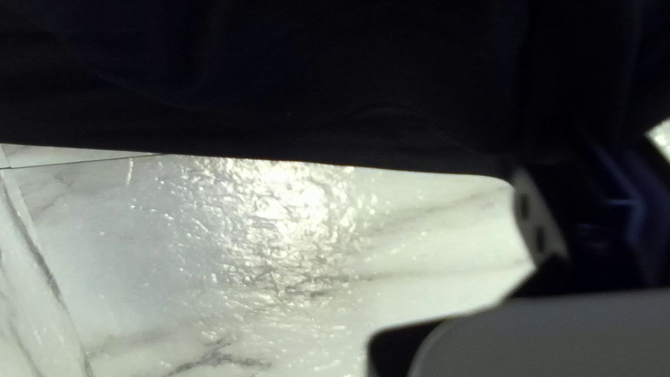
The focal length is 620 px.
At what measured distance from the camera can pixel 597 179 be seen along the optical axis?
0.123 m

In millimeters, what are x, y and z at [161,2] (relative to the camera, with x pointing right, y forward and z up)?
(-47, 167, 51)

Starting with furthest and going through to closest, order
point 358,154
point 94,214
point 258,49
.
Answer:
point 94,214
point 358,154
point 258,49

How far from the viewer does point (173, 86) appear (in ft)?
0.562

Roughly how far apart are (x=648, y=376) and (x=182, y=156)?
174 mm

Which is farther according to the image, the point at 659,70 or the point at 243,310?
the point at 243,310

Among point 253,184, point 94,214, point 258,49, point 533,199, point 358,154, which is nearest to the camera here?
point 533,199

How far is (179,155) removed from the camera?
0.216 meters

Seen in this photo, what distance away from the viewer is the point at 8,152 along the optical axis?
0.233 meters

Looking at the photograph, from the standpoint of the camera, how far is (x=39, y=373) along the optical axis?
28.4 cm

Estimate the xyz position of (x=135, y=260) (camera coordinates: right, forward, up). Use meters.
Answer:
(-0.077, 0.241, -0.028)

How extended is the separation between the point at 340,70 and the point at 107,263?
134mm

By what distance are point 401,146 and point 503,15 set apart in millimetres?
53

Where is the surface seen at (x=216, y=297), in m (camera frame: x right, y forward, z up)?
(-0.045, 0.239, -0.041)

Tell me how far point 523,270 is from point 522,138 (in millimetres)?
62

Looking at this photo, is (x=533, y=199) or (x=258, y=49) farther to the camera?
(x=258, y=49)

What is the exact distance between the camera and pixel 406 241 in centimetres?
20.9

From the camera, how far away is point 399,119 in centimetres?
18.0

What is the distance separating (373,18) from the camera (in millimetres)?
160

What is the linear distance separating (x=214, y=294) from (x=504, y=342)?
7.10 inches

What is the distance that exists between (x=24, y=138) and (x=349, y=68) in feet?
0.424

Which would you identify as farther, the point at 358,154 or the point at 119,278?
the point at 119,278

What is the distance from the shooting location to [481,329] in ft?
0.248
